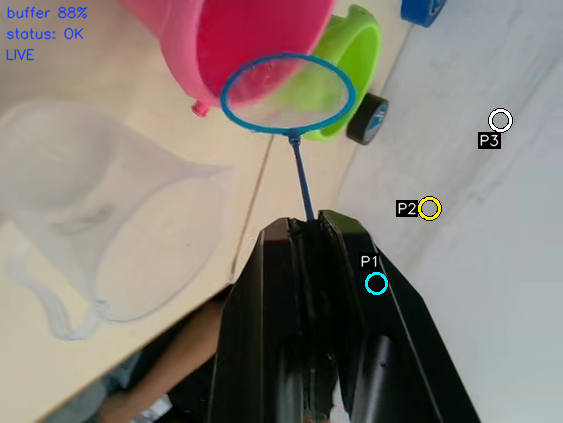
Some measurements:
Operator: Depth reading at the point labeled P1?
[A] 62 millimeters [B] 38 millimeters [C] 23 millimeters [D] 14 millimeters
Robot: A
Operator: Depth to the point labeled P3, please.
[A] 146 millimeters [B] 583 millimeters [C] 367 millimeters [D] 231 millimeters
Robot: B
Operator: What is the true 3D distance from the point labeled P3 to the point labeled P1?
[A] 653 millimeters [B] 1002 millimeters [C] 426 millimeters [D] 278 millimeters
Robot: A
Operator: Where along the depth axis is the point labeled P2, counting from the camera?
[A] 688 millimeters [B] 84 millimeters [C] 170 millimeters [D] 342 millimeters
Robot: A
